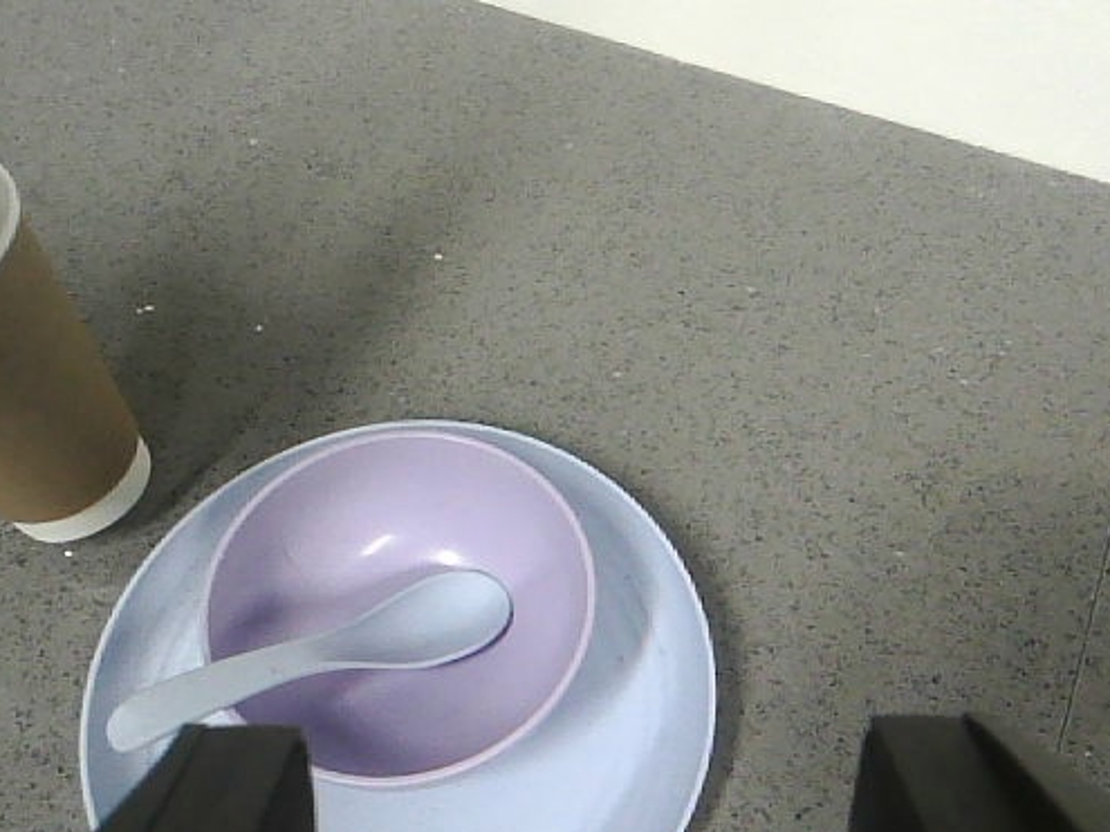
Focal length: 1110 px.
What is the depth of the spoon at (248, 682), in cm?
38.7
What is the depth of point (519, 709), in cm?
39.9
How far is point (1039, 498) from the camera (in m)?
0.471
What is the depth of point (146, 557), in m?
0.449
